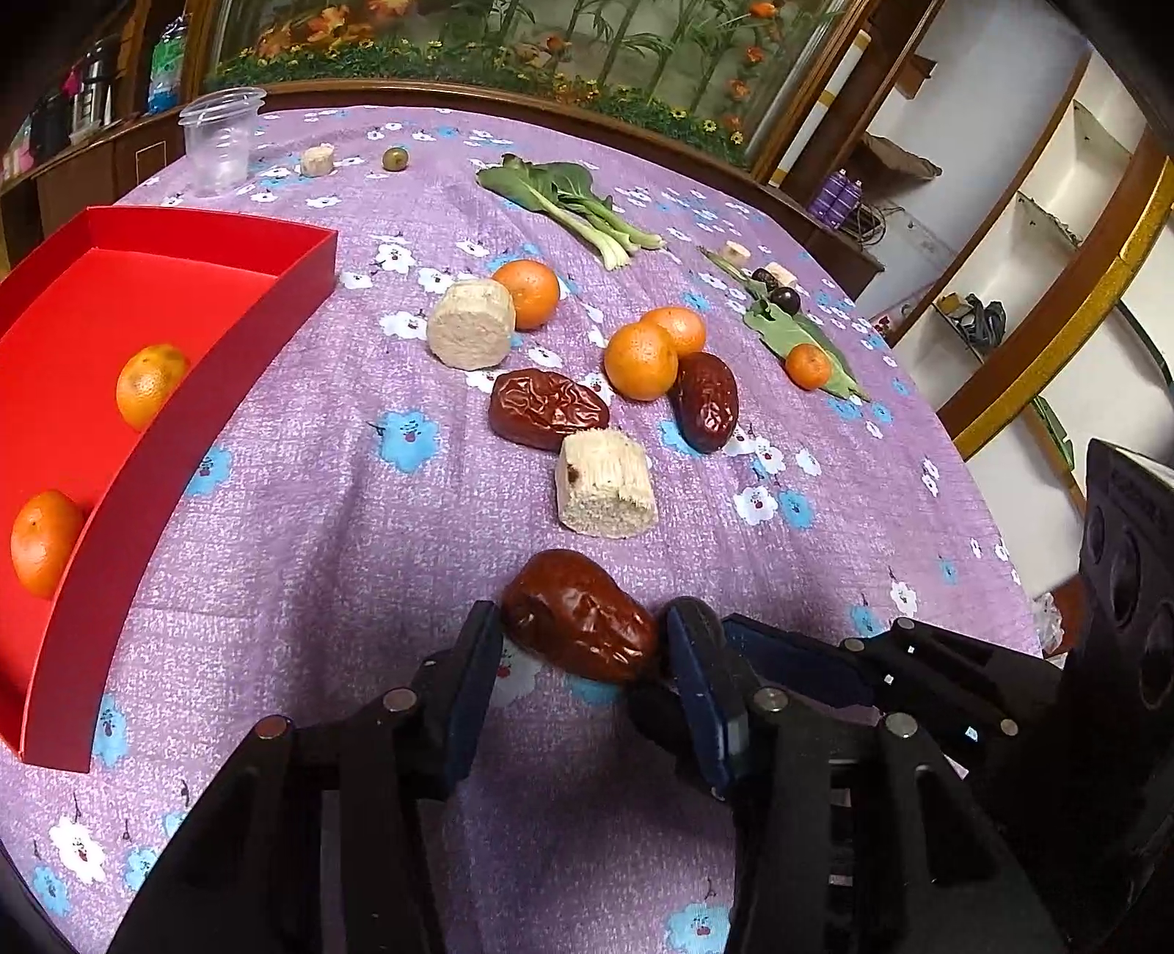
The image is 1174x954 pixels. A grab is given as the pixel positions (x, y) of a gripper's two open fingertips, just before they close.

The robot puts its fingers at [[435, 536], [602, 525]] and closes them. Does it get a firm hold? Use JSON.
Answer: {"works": false, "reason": "finger_hits_object"}

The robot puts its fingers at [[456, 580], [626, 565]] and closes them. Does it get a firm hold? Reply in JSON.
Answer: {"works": false, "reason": "slips"}

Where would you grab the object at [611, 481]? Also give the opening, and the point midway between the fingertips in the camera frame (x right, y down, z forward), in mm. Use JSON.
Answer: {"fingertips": [[510, 495], [660, 489]], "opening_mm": 59, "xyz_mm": [2, -1, 158]}

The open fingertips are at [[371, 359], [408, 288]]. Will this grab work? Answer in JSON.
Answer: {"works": false, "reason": "misses"}

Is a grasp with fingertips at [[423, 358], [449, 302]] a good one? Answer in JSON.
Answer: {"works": true}

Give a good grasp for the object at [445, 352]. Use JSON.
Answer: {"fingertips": [[391, 323], [547, 349]]}

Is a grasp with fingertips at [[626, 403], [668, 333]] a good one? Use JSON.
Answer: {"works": true}

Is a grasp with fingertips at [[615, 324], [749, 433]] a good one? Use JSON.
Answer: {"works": true}

